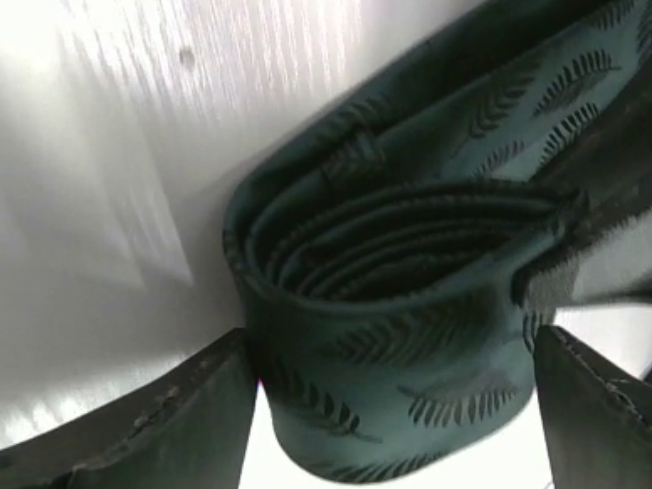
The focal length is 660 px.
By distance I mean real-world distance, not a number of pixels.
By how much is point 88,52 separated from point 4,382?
5.9 centimetres

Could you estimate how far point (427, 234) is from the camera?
0.457 ft

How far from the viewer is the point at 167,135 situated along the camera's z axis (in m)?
0.12

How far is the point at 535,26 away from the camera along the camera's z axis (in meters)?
0.17

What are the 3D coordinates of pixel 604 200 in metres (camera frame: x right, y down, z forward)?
(0.061, -0.010, 0.139)

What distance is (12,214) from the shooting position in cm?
10.9

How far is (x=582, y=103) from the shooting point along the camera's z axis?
17.7 centimetres

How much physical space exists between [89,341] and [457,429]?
0.264ft

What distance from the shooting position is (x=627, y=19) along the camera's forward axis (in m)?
0.17

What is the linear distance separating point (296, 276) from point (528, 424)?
0.26 meters

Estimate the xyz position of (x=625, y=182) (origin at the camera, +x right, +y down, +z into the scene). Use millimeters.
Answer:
(68, -14, 142)

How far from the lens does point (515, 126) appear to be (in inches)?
6.54

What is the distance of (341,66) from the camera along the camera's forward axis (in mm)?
142

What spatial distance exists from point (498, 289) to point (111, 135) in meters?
0.08

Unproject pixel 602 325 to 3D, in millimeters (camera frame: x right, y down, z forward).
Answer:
(160, 46, 367)

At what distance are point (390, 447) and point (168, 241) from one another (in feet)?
0.21

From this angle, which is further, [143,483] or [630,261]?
[630,261]

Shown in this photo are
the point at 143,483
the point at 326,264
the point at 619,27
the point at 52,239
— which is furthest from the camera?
the point at 619,27

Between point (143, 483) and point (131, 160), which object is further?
point (131, 160)

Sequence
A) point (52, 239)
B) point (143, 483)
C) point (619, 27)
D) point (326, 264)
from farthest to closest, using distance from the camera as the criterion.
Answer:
1. point (619, 27)
2. point (326, 264)
3. point (52, 239)
4. point (143, 483)

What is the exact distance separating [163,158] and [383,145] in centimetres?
4.8

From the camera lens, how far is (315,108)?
0.14 metres
